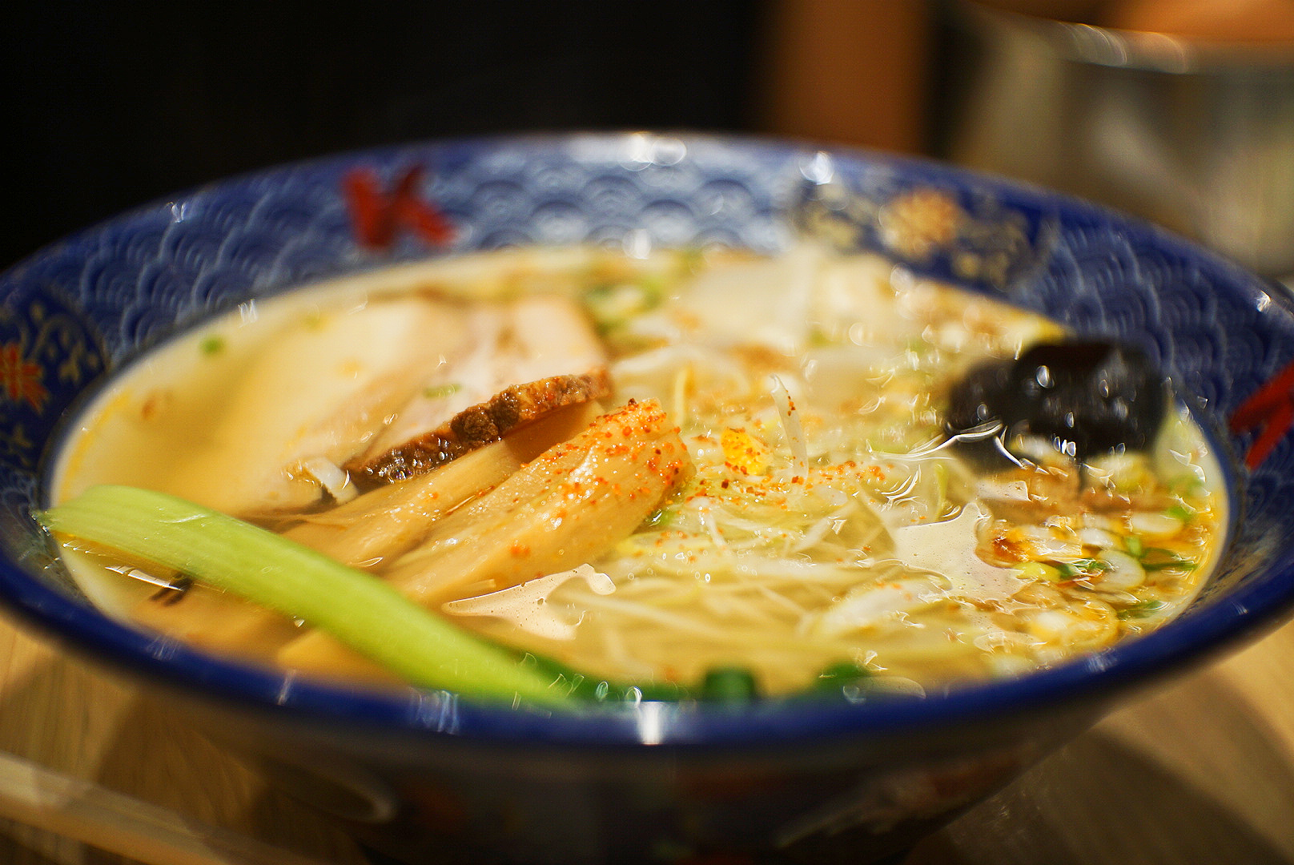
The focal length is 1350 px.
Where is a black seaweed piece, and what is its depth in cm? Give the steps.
Location: (1066, 396)
Opposite edges: (950, 396), (1165, 396)
Apparent size = 1165 - 950 = 215 px
True size ~ 3.5 cm
Depth = focal length * true size / apparent size = 1350 * 3.5 / 215 = 22.0 cm
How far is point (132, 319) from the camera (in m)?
0.233
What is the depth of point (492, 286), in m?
0.282
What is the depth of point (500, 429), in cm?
20.1
